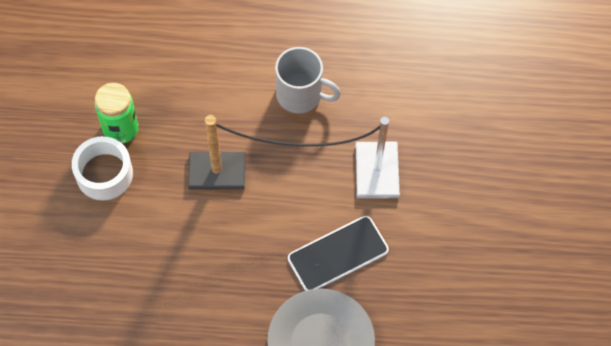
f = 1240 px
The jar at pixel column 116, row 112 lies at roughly 6.6 feet from the camera.
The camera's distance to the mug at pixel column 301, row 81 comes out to 7.1 feet.
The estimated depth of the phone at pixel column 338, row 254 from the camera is 6.6 feet.
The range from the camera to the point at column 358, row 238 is 6.7 feet.
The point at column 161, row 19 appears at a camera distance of 7.3 feet.
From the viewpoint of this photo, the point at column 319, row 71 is 6.9 feet away.
